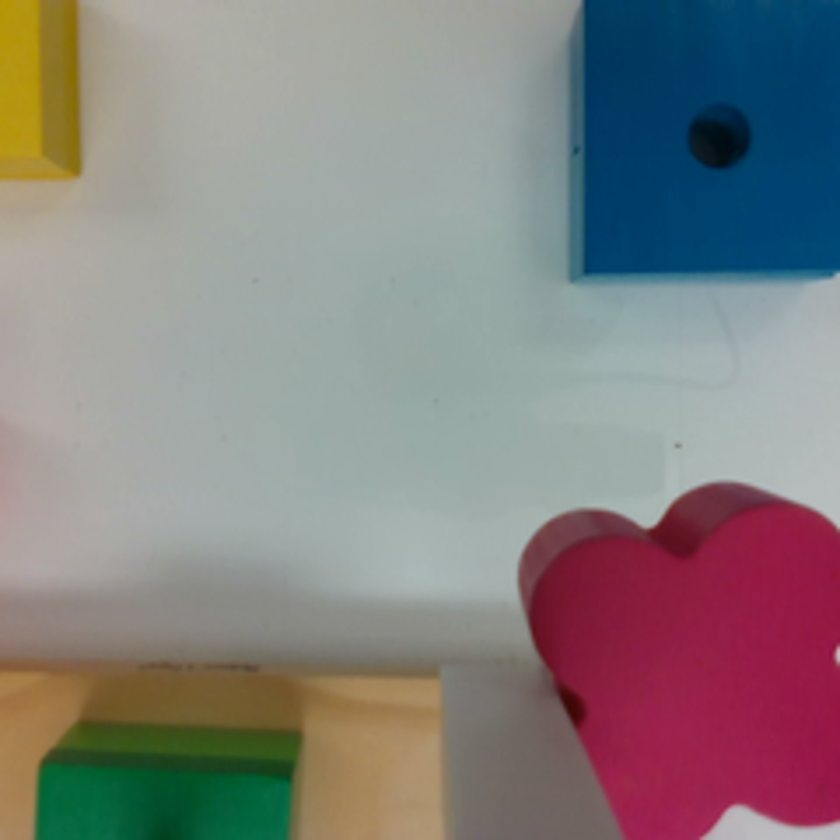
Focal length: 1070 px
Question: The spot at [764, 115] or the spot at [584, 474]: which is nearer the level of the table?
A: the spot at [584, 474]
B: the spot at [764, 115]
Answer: A

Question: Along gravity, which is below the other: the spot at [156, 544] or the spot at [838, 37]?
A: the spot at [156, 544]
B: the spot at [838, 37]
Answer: A

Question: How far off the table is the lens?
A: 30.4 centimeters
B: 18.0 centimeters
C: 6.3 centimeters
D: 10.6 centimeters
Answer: A

